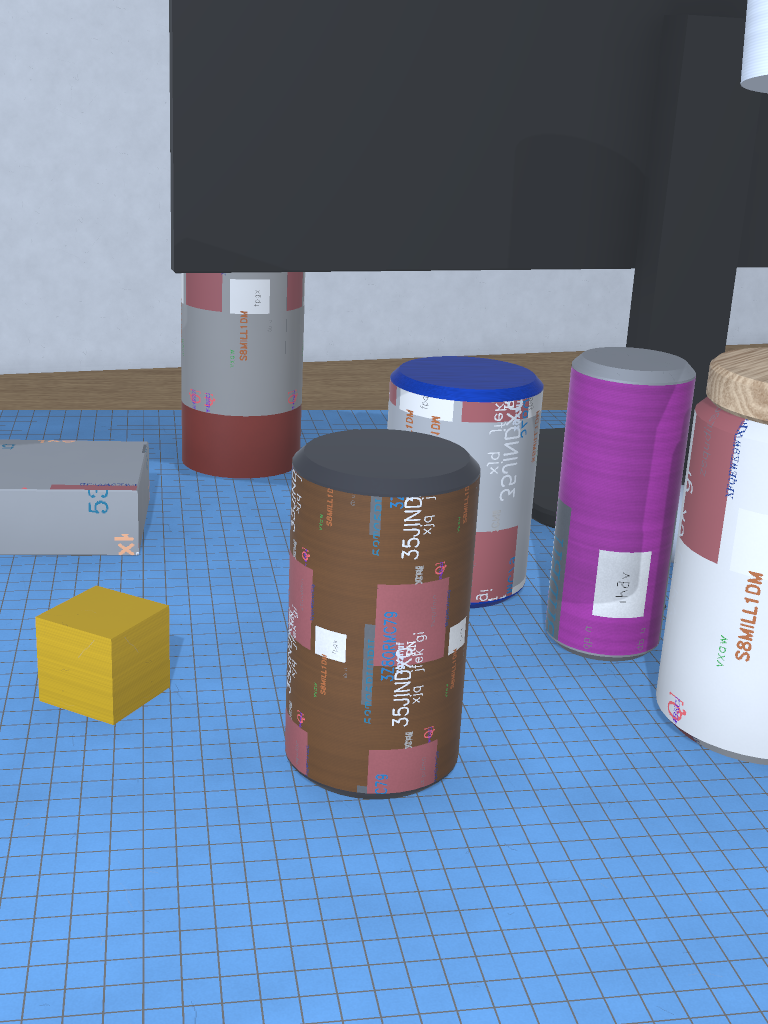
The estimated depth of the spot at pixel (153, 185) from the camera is 3707 mm.
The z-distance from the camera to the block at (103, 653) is 491 mm.
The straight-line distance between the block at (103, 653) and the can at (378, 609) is 125 mm.
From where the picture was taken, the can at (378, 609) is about 430 mm away.
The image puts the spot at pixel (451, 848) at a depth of 434 mm.
